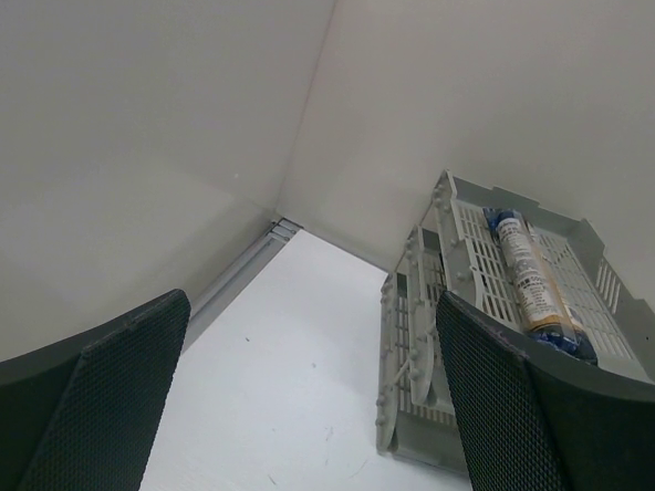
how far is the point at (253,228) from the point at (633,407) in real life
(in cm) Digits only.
78.2
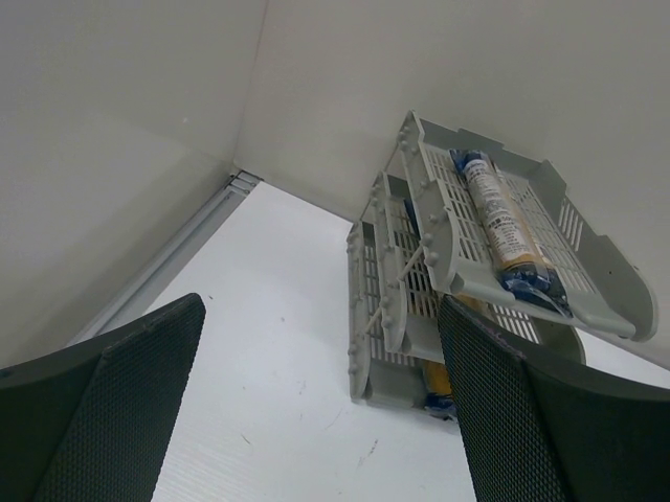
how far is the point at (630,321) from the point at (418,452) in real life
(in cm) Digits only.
27.4
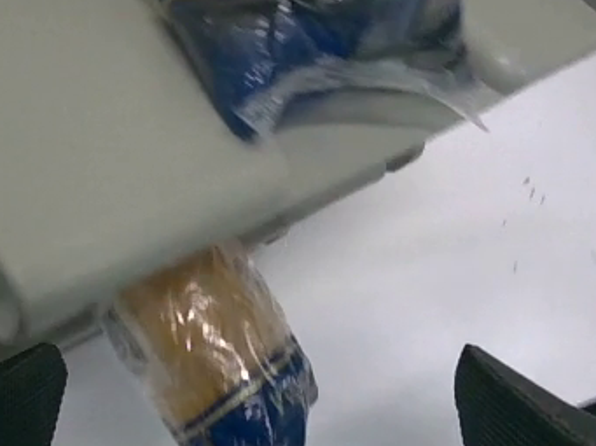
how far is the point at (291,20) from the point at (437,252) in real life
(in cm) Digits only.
39.0
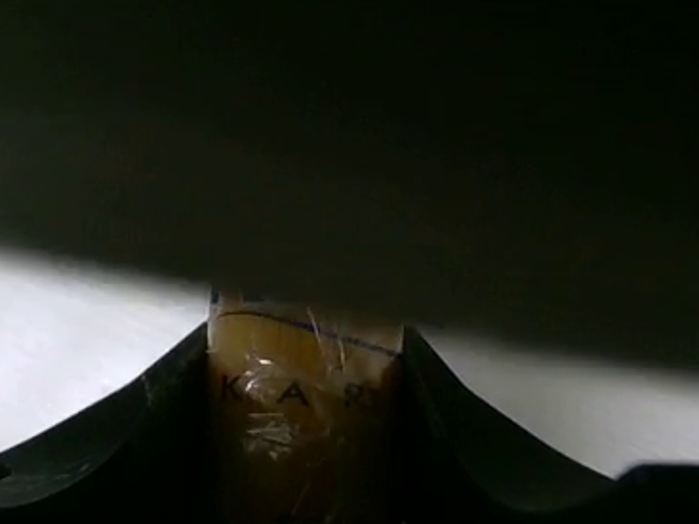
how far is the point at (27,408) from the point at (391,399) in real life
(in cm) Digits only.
18.8
